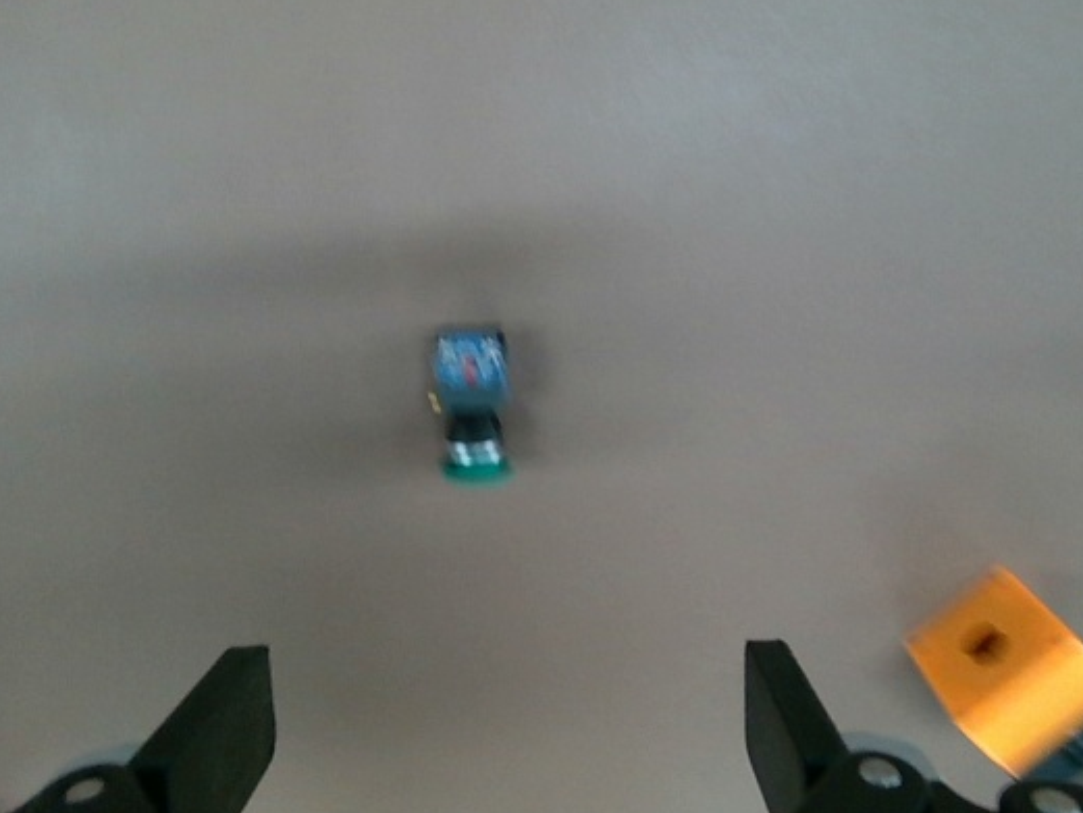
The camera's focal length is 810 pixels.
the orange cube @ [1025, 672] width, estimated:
7.1 cm.
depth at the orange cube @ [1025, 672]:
38.6 cm.
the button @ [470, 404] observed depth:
41.1 cm.
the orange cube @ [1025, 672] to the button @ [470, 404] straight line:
30.1 cm.
